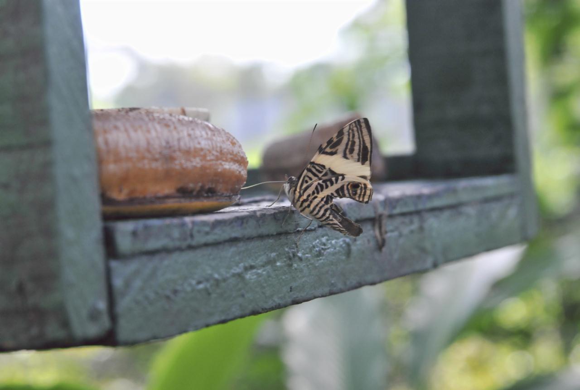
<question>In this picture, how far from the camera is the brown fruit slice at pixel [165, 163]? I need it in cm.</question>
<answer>About 27.8 cm.</answer>
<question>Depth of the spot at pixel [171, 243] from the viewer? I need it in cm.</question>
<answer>About 26.4 cm.</answer>
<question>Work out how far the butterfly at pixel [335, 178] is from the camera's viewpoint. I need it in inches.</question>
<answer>About 12.6 in.</answer>
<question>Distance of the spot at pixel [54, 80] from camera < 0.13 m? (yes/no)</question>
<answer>No.</answer>
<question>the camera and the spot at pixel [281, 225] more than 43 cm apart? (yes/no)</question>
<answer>No.</answer>
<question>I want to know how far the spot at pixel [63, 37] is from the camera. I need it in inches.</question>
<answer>About 9.8 in.</answer>
